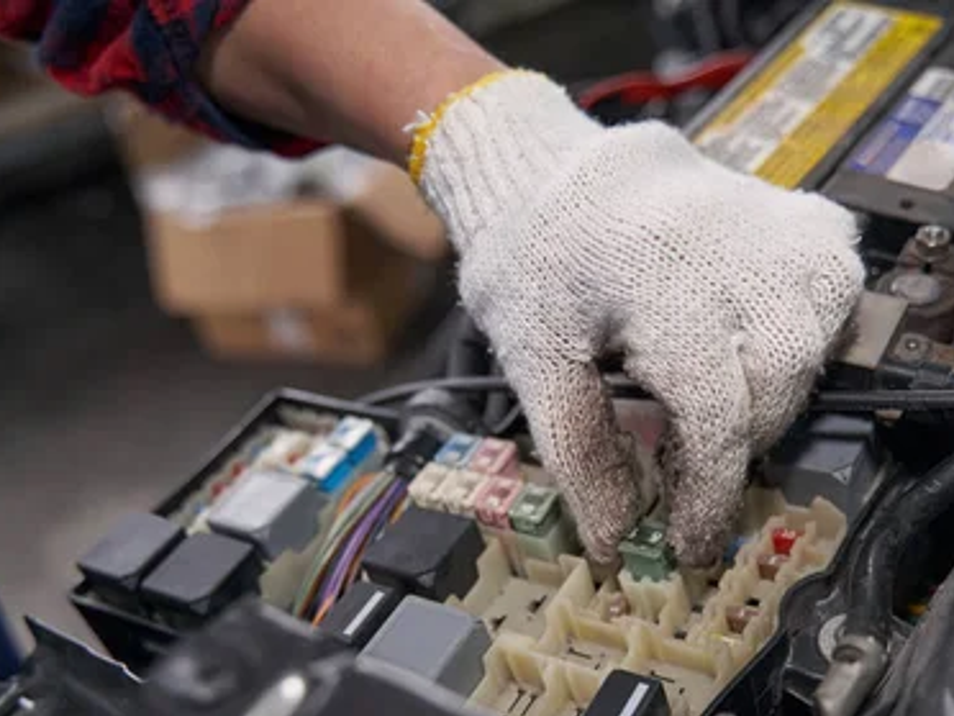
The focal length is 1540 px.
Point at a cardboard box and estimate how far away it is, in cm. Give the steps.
Pixel: (280, 245)
Edge pixels: (137, 191), (421, 296)
Span in the image = sqrt((421 - 137)^2 + (296 - 191)^2) = 303 px
True span: about 31.0 cm
Depth = focal length * true span / span in the image = 1540 * 31.0 / 303 = 157.6 cm
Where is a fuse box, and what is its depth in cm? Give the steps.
Pixel: (465, 578)
Edge pixels: (126, 524), (773, 640)
Span in the image = sqrt((773 - 126)^2 + (640 - 524)^2) = 657 px
True span: about 23.6 cm
Depth = focal length * true span / span in the image = 1540 * 23.6 / 657 = 55.3 cm
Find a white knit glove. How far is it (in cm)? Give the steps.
Pixel: (634, 293)
Edge pixels: (470, 93), (762, 447)
Span in the image = sqrt((762 - 470)^2 + (447 - 93)^2) = 459 px
True span: about 16.6 cm
Depth = focal length * true span / span in the image = 1540 * 16.6 / 459 = 55.7 cm
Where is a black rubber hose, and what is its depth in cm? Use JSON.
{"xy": [934, 506], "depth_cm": 50.5}
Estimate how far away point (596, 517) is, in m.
0.548
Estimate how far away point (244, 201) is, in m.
1.574
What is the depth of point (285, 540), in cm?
58.3
